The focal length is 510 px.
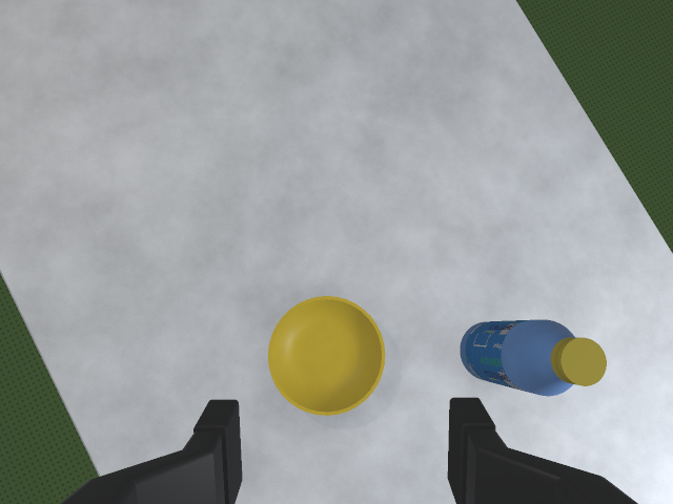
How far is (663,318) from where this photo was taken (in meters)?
0.497

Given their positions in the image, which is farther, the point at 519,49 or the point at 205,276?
the point at 519,49

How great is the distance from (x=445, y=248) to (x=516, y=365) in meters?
0.154

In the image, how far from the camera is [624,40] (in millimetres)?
1469

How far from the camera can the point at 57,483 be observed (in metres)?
1.165

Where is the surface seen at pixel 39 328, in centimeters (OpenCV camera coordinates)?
(-25.8, 6.6, 44.4)

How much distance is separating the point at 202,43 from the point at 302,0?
0.358 ft

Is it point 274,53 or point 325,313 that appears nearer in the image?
point 325,313

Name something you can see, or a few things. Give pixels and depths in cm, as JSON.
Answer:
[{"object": "bottle", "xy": [531, 356], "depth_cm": 35.0}, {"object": "bowl", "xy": [326, 355], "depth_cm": 45.9}]

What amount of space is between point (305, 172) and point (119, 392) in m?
0.256

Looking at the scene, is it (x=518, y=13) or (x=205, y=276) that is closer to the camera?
(x=205, y=276)

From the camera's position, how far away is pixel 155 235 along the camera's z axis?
465mm

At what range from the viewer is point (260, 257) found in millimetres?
470

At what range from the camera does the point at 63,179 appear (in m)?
0.465

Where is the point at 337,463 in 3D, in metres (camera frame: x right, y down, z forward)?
(0.000, 0.186, 0.449)

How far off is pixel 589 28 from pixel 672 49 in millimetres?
254

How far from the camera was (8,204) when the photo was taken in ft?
1.500

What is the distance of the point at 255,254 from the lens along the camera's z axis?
470 millimetres
